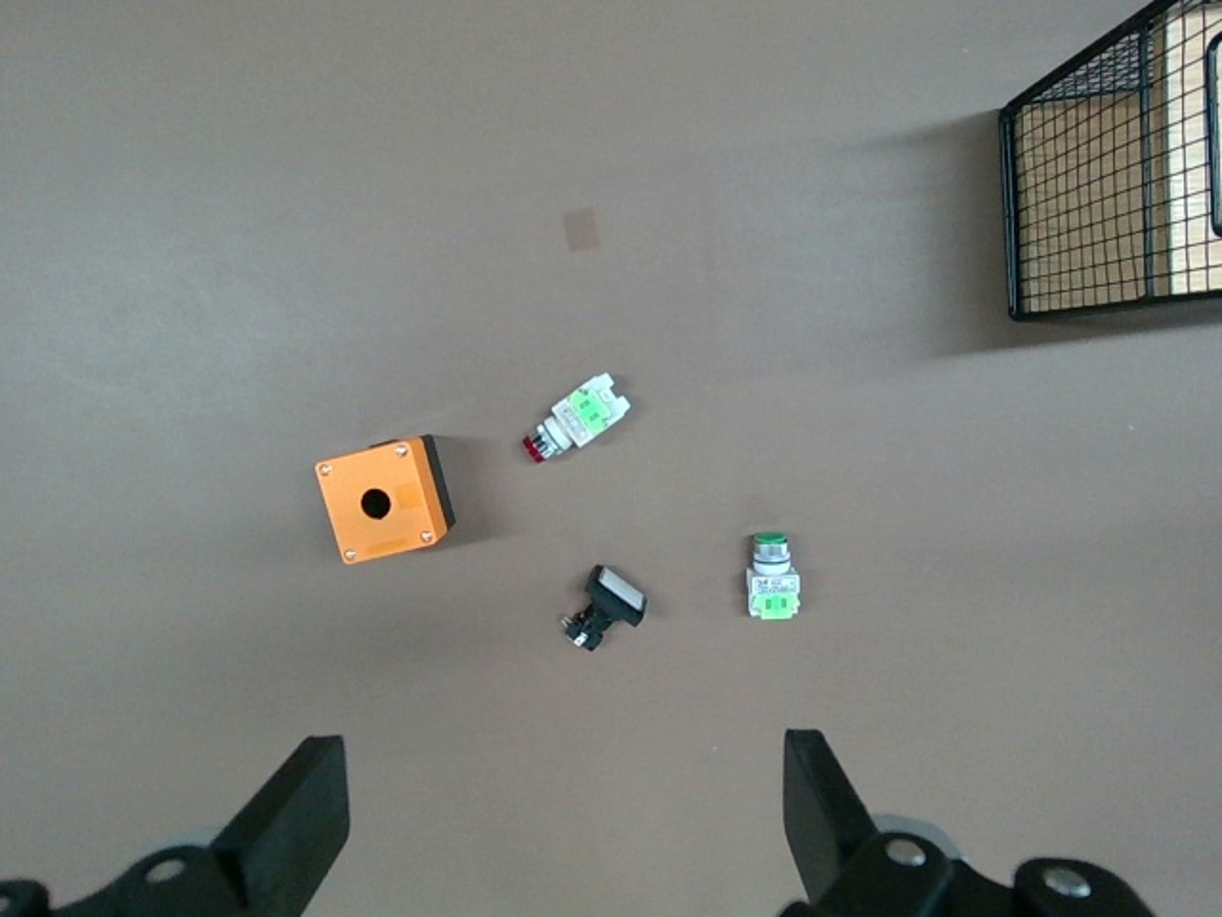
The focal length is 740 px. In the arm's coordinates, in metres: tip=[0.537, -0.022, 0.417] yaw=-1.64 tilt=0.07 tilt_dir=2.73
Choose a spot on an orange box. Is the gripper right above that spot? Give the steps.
Orange box: at (384, 491)
Spot straight below the gripper: (617, 463)
Gap right in the picture ≈ -0.164 m
Gap up in the picture ≈ -0.009 m
Picture right, in the arm's axes = (cos(yaw), sin(yaw)) = (cos(-1.64), sin(-1.64)) = (-0.069, -0.998)
Picture up, in the arm's axes = (-sin(yaw), cos(yaw)) = (0.998, -0.069)
Move = gap right * picture right + gap up * picture up = -0.164 * (-0.069, -0.998) + (-0.009) * (0.998, -0.069) = (0.002, 0.164) m
Goal = tip + move = (0.537, -0.022) + (0.002, 0.164) = (0.539, 0.142) m
Length of the move = sqrt(0.002^2 + 0.164^2) = 0.164 m
Lined up (within 0.02 m)? 0.164 >= 0.02, so no
